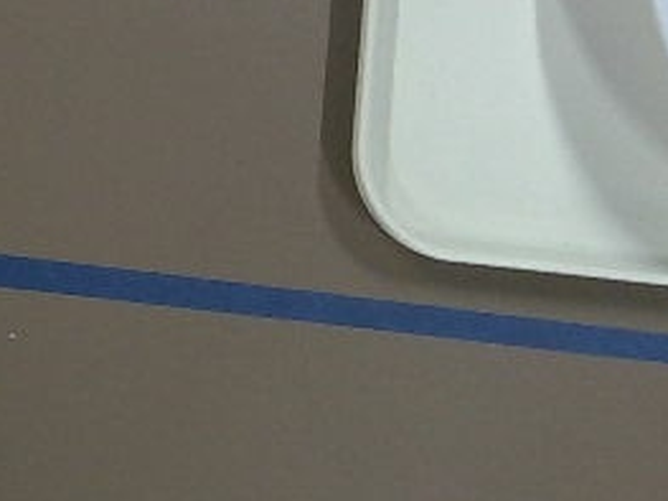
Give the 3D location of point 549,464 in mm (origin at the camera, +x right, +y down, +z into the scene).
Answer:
(68, 68, 399)

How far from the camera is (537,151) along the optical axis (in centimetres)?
40.4

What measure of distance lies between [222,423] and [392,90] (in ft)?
0.399

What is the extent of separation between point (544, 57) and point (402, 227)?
0.077 metres

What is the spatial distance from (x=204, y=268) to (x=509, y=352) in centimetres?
10.4

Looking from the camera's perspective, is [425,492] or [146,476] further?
[425,492]

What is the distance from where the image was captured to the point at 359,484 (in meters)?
0.381

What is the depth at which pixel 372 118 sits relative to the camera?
391 mm

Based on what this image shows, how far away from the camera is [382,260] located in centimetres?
38.9

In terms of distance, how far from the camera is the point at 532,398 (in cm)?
40.0

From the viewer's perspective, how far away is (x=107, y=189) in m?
0.365

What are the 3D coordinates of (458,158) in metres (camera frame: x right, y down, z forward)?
(0.040, -0.030, 0.397)

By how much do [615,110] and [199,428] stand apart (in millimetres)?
176

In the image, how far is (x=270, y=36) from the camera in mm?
386

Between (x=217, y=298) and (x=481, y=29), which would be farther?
(x=481, y=29)

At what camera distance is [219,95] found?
379 millimetres

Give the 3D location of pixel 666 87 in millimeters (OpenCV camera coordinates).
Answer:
(112, -56, 421)

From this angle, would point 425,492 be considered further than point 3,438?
Yes

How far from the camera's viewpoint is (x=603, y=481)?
40.4 centimetres

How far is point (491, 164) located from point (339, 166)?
0.051 m

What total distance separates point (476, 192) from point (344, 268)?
5.1 cm
